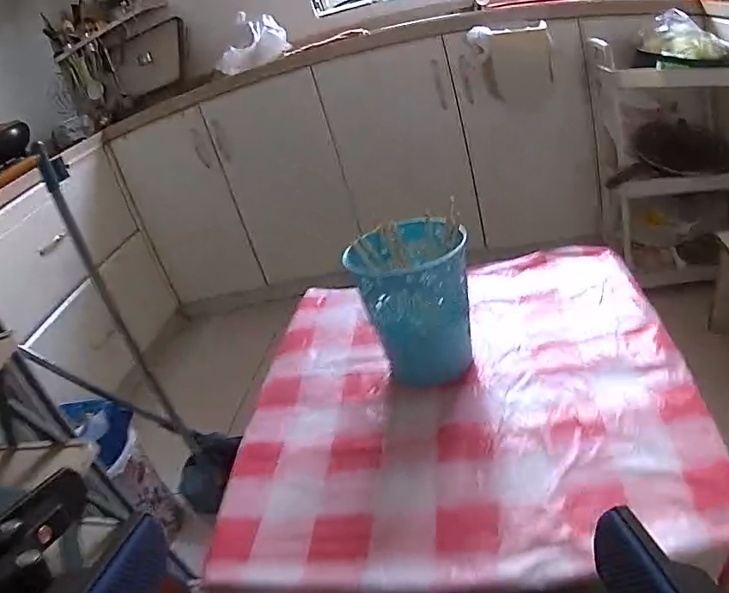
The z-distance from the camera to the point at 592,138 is 4.5 feet.
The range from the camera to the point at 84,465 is 1.7 feet.
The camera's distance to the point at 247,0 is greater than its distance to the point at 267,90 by 1.1 feet.
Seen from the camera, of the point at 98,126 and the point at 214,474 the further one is the point at 98,126.
